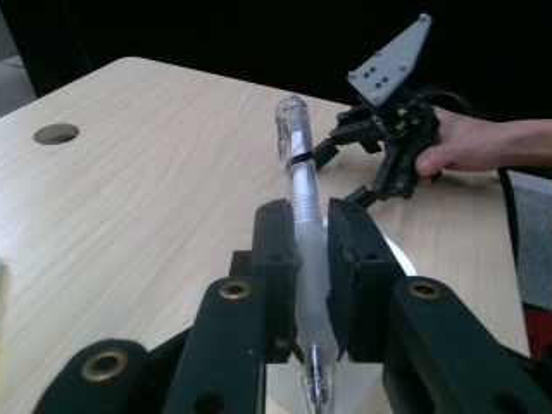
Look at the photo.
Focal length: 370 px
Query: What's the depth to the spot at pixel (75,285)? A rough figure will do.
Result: I'd say 29 cm.
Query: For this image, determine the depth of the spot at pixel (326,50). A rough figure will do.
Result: Estimated at 80 cm.
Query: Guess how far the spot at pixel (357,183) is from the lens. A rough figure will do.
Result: The depth is 42 cm.
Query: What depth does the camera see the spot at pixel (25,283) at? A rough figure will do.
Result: About 28 cm.
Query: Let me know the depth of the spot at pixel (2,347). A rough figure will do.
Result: It's roughly 25 cm from the lens.
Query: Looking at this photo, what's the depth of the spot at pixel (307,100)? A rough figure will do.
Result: About 56 cm.
